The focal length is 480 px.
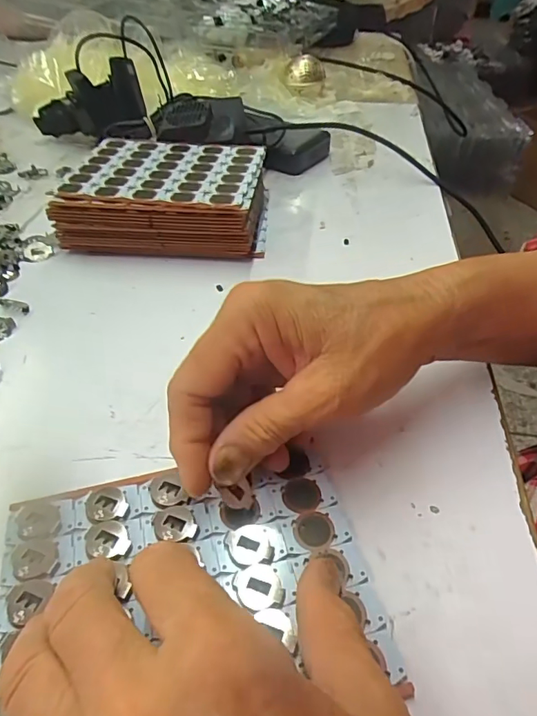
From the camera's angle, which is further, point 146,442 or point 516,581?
point 146,442

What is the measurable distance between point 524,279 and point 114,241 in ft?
0.935

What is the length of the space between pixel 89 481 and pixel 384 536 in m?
0.144

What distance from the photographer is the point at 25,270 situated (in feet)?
1.215

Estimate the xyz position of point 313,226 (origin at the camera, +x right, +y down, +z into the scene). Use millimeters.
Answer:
(39, -115, 418)

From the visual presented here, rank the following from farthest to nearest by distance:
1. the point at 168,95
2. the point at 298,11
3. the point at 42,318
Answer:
the point at 298,11 → the point at 168,95 → the point at 42,318

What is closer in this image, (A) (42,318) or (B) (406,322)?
(B) (406,322)

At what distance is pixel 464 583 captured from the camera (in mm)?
202

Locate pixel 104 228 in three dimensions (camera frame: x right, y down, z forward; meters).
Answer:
(-0.124, -0.098, 0.362)

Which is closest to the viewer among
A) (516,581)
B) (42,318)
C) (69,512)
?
(516,581)

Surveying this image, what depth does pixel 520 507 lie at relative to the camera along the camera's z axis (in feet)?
0.746

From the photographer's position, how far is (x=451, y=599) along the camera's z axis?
19.8cm

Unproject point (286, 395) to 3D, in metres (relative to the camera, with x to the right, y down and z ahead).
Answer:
(0.008, 0.016, 0.201)

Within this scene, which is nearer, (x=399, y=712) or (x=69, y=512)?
(x=399, y=712)

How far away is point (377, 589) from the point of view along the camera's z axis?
200 millimetres

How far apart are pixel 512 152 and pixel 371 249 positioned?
0.847 meters

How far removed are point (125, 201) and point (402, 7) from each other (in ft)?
7.942

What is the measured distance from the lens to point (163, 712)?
0.108 meters

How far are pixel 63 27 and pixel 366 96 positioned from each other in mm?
398

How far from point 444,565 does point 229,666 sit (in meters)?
0.130

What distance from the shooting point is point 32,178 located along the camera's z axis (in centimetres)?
48.5

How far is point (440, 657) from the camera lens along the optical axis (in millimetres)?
184

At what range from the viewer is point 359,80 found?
72.5cm
